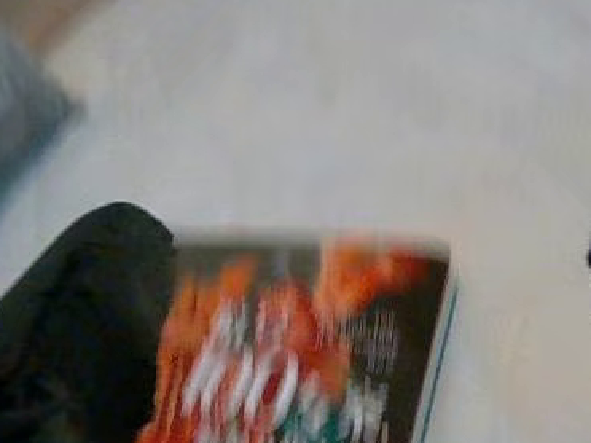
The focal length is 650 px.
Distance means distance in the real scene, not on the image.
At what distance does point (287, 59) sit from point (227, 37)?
71 mm

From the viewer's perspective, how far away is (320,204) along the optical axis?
0.321 m

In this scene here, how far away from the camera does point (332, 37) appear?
1.415 feet

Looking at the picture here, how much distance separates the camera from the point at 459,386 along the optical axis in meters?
0.236

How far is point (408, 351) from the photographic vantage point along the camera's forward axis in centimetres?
23.0

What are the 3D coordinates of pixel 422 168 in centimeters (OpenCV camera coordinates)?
(6.3, -2.7, 31.8)

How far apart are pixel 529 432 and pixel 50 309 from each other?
19.0cm

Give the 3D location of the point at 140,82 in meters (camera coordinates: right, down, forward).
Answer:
(-0.109, -0.099, 0.459)

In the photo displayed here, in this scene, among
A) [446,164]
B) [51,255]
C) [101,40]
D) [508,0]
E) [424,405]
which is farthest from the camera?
[101,40]

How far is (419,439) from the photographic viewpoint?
0.219 meters

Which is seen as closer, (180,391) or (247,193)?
(180,391)

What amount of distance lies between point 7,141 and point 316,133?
197mm

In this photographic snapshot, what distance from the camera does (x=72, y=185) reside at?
1.287ft

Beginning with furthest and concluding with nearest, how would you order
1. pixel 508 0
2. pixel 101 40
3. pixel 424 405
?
pixel 101 40 → pixel 508 0 → pixel 424 405

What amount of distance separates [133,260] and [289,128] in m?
0.291

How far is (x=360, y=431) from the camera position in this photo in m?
0.218

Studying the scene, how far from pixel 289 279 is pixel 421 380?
0.232 ft

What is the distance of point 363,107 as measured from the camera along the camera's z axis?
1.200 ft

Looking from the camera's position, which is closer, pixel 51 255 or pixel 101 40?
pixel 51 255

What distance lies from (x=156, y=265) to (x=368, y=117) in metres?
0.279

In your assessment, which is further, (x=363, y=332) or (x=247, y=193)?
(x=247, y=193)

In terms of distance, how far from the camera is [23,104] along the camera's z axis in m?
0.419

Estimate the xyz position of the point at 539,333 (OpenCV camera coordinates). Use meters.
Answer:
(0.091, 0.042, 0.240)
